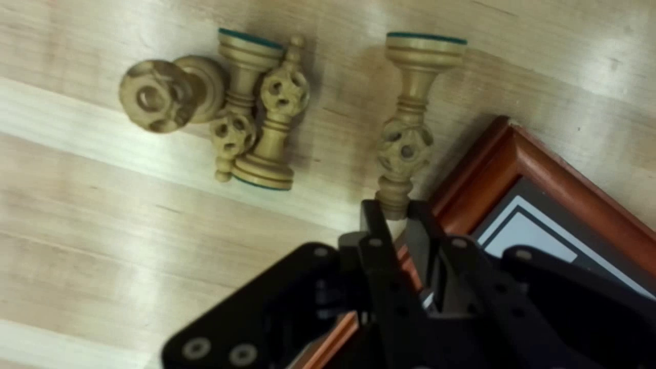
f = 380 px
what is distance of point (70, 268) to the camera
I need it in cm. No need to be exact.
20 centimetres.
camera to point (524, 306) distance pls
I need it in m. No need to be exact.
0.09 metres.
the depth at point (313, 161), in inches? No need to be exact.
7 inches.
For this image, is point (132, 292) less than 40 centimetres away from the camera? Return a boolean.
True
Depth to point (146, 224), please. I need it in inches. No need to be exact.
8 inches.
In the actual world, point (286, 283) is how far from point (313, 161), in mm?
95 millimetres.
